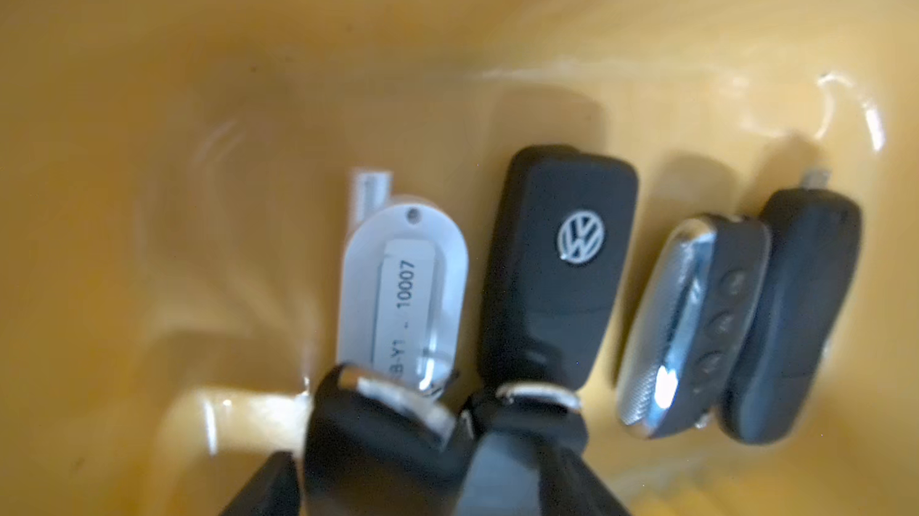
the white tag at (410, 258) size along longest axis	0.030 m
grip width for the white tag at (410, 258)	0.011 m
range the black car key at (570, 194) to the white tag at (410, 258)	0.036 m
